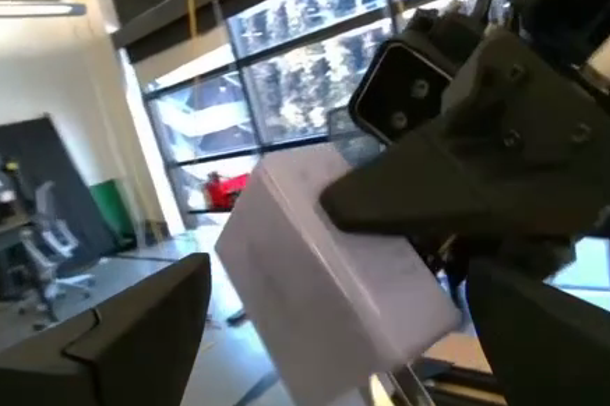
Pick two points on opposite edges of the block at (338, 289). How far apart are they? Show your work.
Physical size ≈ 5.3 cm
Endpoints: (264, 157), (384, 371)
Size in pixels = √((384 − 264)² + (371 − 157)²) = 245 px
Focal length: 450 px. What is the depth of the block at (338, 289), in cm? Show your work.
Depth = focal length × physical size ÷ size in pixels = 450 × 5.3 ÷ 245 = 9.7 cm
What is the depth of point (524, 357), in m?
0.084
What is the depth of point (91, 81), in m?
4.585
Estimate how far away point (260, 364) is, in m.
2.410
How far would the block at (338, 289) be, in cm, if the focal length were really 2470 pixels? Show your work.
Depth = focal length × physical size ÷ size in pixels = 2470 × 5.3 ÷ 245 = 53.4 cm
